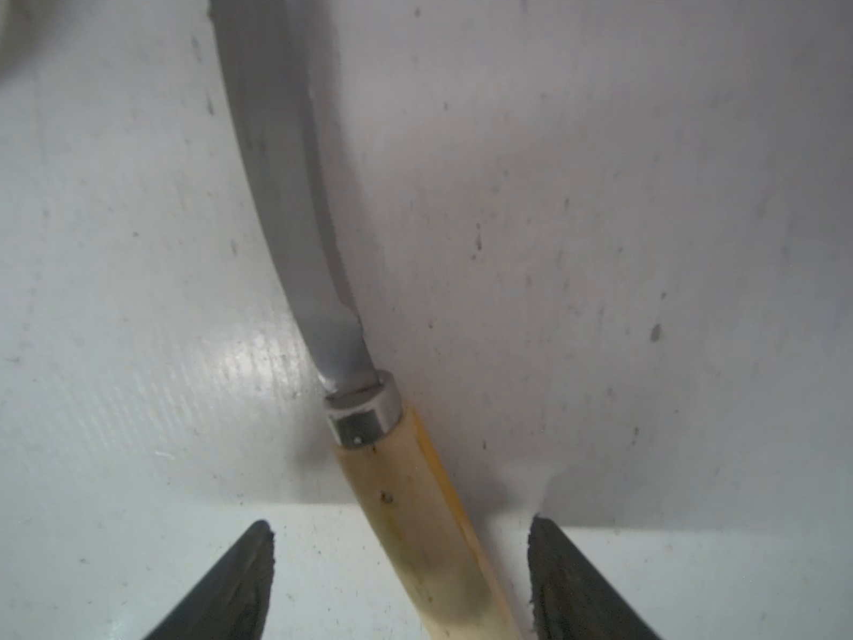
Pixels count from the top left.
Aligning the claw with the pale wooden handle at (403, 486) in the tool frame takes 0.5 cm right and 2.6 cm up.
In this image, the depth of the pale wooden handle at (403, 486) is roughly 7.6 cm.
